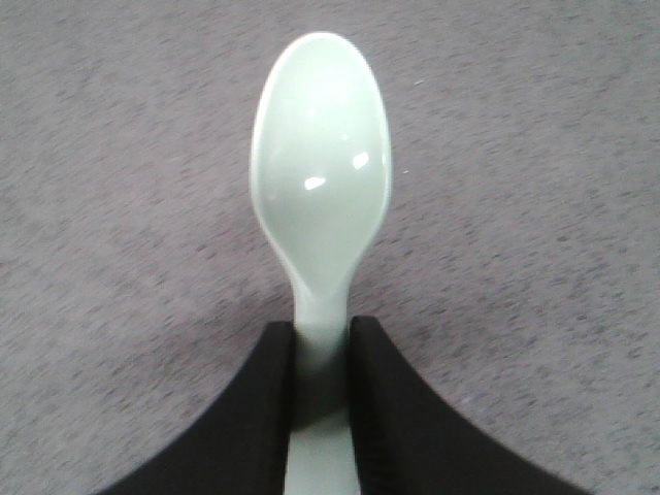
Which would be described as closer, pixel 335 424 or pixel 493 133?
pixel 335 424

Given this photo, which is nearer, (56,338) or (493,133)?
(56,338)

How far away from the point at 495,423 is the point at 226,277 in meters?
0.186

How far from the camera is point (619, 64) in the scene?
0.386m

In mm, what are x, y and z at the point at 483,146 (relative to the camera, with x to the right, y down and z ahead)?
(117, -56, 364)

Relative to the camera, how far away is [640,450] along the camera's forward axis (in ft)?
0.973

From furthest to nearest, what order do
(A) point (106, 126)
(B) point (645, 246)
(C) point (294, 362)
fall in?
(A) point (106, 126), (B) point (645, 246), (C) point (294, 362)

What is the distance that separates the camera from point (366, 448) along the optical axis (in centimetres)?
9.4

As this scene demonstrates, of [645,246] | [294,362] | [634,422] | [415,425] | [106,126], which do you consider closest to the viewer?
[415,425]

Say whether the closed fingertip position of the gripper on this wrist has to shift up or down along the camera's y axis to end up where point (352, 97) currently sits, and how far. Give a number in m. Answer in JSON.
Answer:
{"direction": "up", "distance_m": 0.060}

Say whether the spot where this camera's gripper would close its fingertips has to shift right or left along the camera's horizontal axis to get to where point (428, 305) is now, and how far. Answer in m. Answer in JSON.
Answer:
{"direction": "right", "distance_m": 0.070}

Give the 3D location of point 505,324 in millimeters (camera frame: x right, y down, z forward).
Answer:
(118, 62, 322)

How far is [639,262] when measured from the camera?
0.334 m

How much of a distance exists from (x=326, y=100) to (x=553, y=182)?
0.930 ft

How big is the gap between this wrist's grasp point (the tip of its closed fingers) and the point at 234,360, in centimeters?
20.8

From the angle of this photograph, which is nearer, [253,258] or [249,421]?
[249,421]

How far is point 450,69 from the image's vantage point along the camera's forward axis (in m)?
0.386

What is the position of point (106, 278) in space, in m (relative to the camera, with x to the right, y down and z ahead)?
(-0.136, 0.034, 0.331)

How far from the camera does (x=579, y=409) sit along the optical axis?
0.304 meters

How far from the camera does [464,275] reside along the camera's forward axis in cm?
33.2

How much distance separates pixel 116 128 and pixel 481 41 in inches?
11.03

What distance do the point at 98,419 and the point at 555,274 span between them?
11.61 inches

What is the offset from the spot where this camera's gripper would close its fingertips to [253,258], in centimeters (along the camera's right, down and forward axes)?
(-4.3, -0.9, 21.7)

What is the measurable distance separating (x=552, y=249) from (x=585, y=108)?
4.46 inches

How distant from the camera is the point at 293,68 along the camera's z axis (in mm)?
121

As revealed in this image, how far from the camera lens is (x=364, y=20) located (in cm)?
40.2

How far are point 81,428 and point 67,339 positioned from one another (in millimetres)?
54
